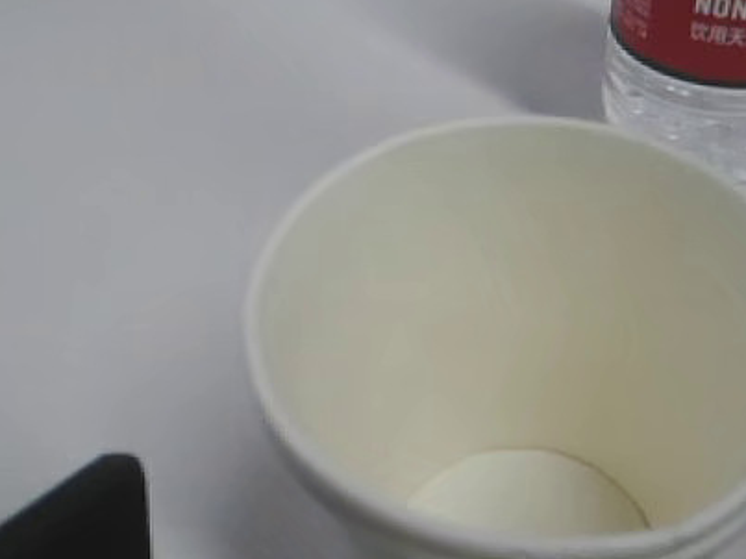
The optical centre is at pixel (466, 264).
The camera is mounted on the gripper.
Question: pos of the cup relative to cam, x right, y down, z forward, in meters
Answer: (0.013, 0.014, 0.165)

